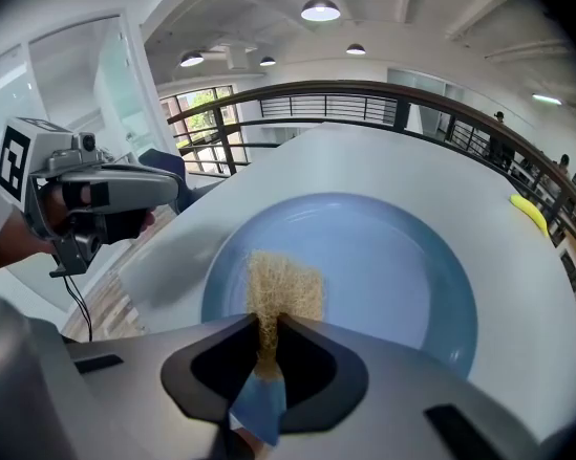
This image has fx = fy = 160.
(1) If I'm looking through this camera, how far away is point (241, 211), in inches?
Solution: It's about 9.6 inches away.
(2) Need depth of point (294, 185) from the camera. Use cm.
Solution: It's about 29.2 centimetres away.
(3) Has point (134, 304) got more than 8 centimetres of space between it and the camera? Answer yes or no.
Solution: Yes.
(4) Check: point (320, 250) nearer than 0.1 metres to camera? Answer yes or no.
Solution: No.
